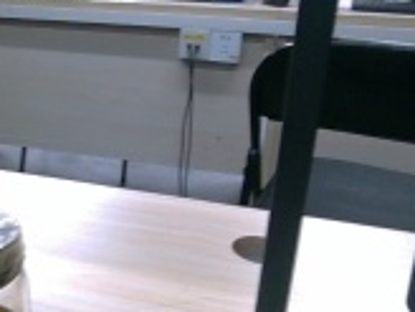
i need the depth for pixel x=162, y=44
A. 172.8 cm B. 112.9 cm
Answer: A
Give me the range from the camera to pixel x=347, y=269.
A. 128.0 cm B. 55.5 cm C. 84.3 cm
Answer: B
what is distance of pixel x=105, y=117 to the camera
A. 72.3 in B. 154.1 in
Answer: A
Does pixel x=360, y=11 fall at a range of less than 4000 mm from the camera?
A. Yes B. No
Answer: A
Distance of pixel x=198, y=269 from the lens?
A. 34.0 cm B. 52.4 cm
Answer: B
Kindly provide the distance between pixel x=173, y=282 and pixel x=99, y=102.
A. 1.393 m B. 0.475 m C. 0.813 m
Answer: A
